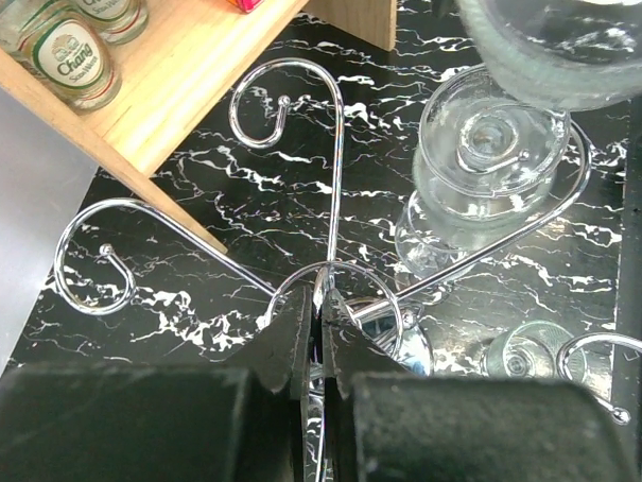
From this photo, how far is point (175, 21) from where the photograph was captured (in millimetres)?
392

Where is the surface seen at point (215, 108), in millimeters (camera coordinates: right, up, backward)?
(-157, 198, -620)

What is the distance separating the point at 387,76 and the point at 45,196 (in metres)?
0.49

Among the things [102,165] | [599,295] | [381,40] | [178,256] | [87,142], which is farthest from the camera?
[381,40]

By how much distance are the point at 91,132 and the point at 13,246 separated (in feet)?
1.07

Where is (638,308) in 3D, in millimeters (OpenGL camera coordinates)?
(353, -75, -454)

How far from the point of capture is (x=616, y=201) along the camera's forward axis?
492mm

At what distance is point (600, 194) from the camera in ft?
1.63

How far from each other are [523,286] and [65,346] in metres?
0.57

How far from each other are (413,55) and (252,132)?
260mm

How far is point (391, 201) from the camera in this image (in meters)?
0.53

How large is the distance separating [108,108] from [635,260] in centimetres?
58.0

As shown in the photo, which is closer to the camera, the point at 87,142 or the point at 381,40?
the point at 87,142

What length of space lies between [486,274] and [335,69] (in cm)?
36.3

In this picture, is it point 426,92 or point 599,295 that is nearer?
point 599,295

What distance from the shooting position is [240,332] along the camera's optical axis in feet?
1.65

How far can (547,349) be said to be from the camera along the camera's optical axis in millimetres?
445

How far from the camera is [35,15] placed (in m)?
0.29

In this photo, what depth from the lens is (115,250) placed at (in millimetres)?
566

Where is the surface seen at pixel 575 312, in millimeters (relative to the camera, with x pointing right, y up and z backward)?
(285, -80, -458)

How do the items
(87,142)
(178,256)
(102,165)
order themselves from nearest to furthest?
(87,142), (102,165), (178,256)

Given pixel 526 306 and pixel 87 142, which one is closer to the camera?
pixel 87 142

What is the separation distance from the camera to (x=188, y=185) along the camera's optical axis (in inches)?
22.96
